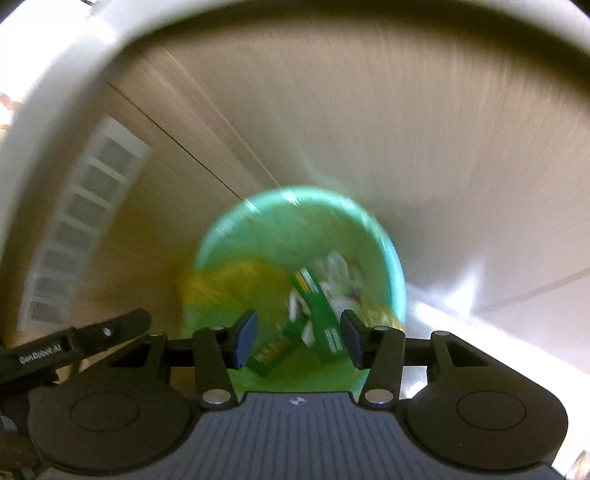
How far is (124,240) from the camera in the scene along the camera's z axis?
0.31 m

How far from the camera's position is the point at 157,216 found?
1.144ft

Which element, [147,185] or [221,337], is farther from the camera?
[147,185]

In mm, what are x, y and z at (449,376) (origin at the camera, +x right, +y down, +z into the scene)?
(38, 32, 58)

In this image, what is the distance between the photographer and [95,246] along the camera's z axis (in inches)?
10.92

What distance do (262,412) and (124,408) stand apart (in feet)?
0.11

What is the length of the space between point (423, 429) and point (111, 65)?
35.1cm

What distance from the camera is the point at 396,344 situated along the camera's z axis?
0.273 ft

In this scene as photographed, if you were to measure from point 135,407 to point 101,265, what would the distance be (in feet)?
1.10

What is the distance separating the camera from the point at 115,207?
284 mm

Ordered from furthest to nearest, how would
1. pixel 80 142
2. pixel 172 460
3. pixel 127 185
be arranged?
pixel 127 185 → pixel 80 142 → pixel 172 460

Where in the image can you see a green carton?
(317, 310)

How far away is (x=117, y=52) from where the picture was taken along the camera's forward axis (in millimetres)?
181

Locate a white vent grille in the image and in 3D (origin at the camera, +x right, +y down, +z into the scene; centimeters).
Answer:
(81, 221), at (-25.7, -3.6, 24.8)

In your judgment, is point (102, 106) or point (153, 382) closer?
point (153, 382)

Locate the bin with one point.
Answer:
(258, 236)

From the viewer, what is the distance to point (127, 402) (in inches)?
1.89

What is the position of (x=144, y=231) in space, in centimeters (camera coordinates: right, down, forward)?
(-21.6, -2.8, 34.0)

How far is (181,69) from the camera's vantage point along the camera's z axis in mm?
264
